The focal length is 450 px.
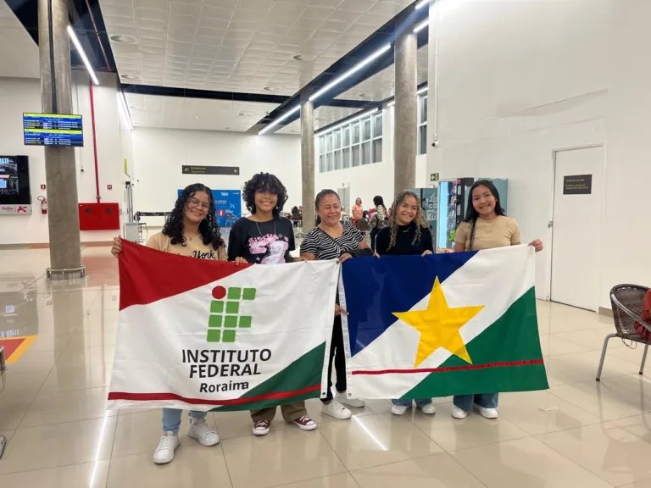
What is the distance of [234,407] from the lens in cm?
238

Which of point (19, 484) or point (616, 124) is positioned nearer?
point (19, 484)

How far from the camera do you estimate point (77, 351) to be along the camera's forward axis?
407 centimetres

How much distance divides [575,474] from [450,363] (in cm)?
78

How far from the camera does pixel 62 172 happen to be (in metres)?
7.57

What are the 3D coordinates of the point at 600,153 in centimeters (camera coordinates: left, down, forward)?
(-319, -105, 523)

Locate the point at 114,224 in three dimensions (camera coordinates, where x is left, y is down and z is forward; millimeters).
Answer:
(5863, -531, 12539)

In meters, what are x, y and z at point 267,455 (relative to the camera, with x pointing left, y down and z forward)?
(0.30, 1.11, 2.36)

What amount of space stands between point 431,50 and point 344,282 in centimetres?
654

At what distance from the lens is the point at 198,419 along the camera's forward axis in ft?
8.33

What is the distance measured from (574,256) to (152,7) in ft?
23.7

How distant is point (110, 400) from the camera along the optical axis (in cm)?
227

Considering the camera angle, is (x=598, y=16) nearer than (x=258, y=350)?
No

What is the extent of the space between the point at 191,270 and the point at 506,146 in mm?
5492

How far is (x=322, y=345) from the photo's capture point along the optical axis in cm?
252

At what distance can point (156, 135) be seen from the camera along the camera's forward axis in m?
20.1

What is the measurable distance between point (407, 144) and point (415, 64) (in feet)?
5.33

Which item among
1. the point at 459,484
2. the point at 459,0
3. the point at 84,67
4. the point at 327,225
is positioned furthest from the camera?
the point at 84,67

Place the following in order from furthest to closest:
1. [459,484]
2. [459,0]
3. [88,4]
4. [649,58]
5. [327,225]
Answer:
[88,4]
[459,0]
[649,58]
[327,225]
[459,484]

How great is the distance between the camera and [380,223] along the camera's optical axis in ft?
32.1

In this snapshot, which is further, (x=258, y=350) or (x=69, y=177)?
(x=69, y=177)

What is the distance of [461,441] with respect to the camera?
8.19ft

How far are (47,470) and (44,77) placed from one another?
7.19m
